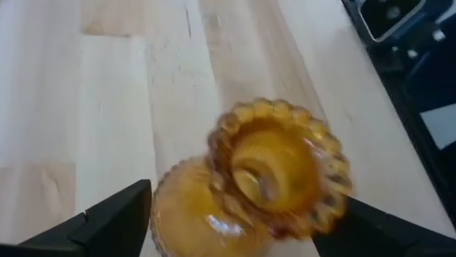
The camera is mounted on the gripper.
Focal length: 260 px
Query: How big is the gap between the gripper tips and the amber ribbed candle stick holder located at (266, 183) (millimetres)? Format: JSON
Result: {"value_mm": 38}
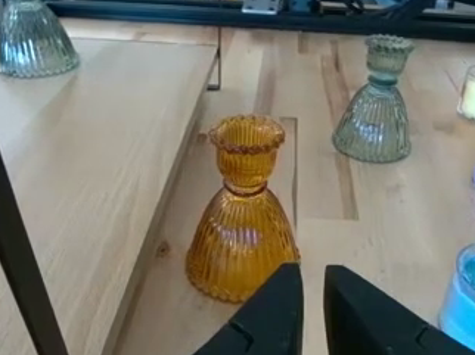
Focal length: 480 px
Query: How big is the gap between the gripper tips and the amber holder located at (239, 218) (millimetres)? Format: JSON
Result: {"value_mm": 148}
